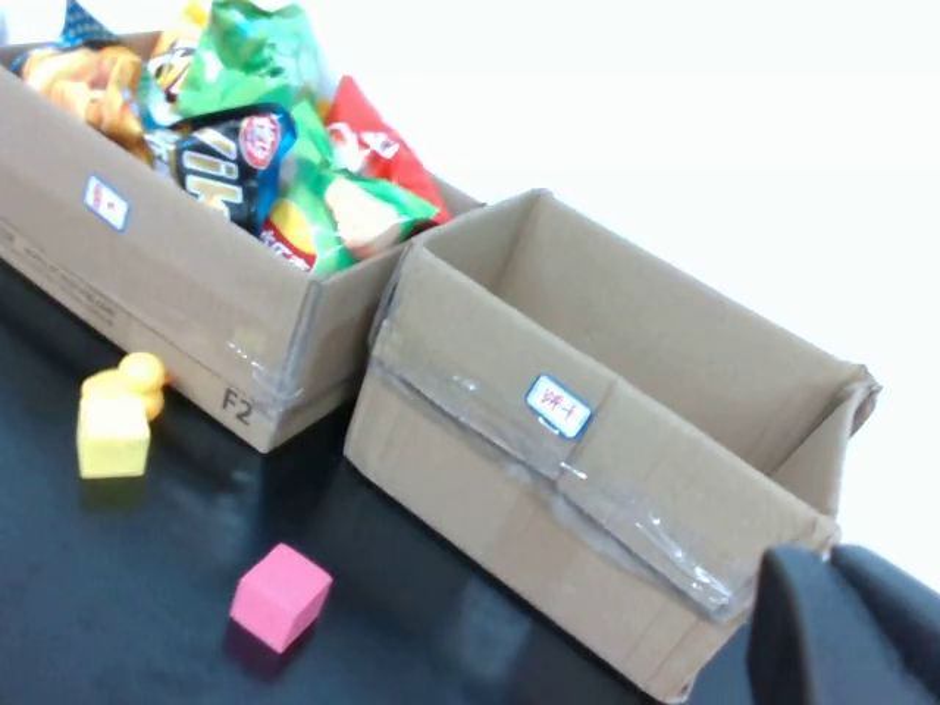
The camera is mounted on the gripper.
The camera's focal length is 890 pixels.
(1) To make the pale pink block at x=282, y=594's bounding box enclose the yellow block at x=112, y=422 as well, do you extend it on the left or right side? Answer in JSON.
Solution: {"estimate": "left"}
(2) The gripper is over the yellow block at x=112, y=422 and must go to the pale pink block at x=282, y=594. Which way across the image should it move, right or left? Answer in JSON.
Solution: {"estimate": "right"}
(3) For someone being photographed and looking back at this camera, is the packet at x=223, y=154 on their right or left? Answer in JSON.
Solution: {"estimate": "right"}
